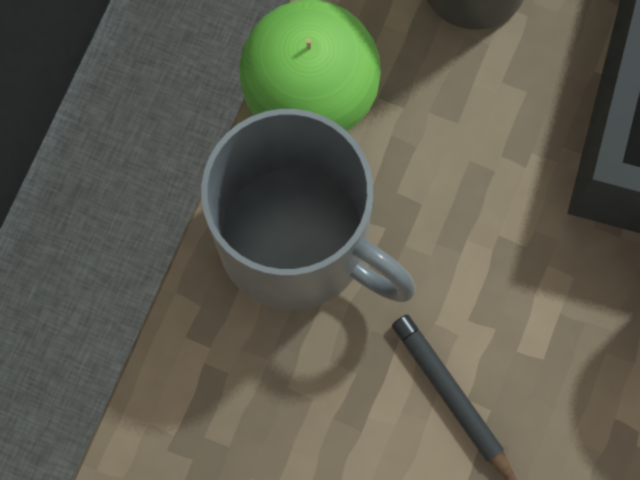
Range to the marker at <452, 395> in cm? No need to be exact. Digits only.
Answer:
72
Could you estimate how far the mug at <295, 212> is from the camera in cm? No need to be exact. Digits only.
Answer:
76
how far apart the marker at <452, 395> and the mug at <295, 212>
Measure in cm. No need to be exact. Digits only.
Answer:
14
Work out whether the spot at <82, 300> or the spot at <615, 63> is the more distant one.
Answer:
spot at <82, 300>
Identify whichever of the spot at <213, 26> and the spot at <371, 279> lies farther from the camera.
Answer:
spot at <213, 26>
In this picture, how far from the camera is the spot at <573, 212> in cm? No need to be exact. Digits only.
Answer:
75
